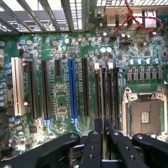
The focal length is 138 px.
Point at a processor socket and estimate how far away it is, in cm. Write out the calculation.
Pixel: (143, 114)
Edges: (122, 112), (167, 110)
Size in the image = sqrt((167 - 122)**2 + (112 - 110)**2) = 45 px
Actual size ~ 7.8 cm
Distance from the camera = focal length * actual size / size in the image = 138 * 7.8 / 45 = 23.9 cm
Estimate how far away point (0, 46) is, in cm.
21.3
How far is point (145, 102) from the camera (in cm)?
22.8
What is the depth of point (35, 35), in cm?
21.6
